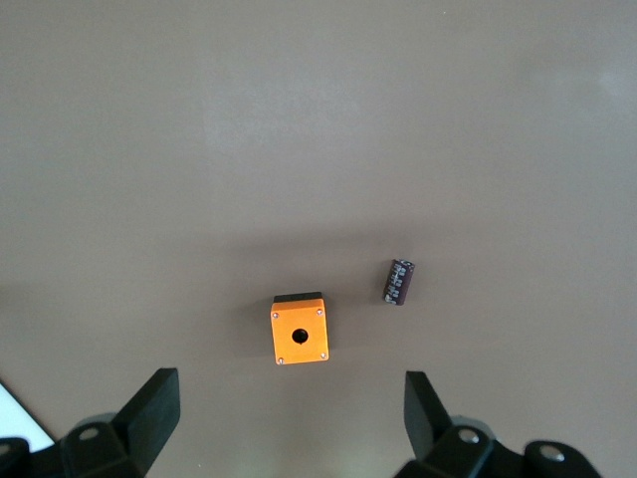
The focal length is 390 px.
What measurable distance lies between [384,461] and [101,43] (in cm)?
74.5

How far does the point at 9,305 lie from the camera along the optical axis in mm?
551

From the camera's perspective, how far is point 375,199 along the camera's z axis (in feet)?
1.79

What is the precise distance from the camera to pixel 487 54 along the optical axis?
51.4 cm

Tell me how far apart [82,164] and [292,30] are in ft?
1.09

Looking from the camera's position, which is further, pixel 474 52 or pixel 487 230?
pixel 487 230

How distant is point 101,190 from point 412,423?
1.745 feet

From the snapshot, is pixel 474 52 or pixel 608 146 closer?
pixel 474 52

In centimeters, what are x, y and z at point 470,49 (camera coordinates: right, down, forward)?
(20.0, -25.6, 51.2)

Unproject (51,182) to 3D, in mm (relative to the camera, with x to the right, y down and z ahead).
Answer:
(-368, -79, 520)

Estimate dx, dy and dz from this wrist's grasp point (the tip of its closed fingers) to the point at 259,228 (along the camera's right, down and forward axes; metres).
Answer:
(-0.077, -0.077, 0.383)

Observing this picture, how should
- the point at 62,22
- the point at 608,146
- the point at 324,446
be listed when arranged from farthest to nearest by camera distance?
the point at 324,446 → the point at 608,146 → the point at 62,22

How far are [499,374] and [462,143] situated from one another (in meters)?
0.37

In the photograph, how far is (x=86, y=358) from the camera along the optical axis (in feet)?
1.88

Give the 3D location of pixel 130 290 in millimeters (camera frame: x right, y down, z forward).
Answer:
(-276, 72, 555)

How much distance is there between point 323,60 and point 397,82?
0.337 ft

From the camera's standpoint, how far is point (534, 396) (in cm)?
62.3

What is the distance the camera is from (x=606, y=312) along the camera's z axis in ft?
1.96

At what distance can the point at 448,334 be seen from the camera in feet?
1.95

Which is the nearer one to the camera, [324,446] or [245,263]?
[245,263]

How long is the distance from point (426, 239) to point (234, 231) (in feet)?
0.91

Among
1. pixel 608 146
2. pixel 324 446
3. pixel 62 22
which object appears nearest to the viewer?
pixel 62 22

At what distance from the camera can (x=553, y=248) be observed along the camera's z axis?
1.882 ft

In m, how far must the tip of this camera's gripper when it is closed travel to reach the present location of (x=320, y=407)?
0.49

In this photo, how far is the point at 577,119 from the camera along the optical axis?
53.7 cm

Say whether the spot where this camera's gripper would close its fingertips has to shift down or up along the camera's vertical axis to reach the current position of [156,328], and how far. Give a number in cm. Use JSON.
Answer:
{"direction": "down", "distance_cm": 7.0}

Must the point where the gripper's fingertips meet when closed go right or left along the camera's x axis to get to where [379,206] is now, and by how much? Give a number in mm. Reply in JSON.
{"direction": "right", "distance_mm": 94}
